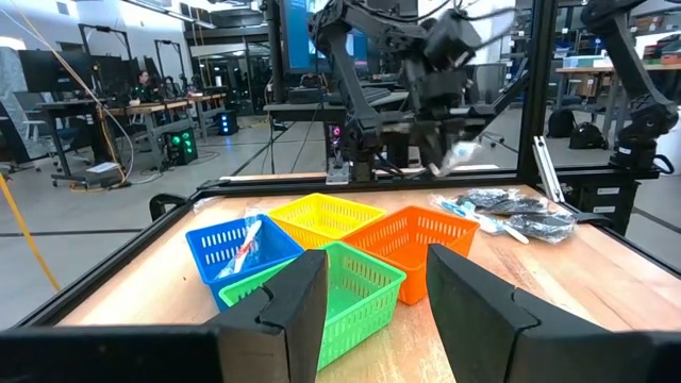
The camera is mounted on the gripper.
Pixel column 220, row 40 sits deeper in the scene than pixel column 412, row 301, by 4066mm.
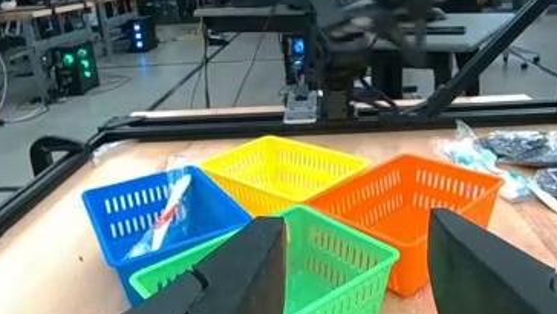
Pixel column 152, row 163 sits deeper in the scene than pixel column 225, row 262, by 630mm.
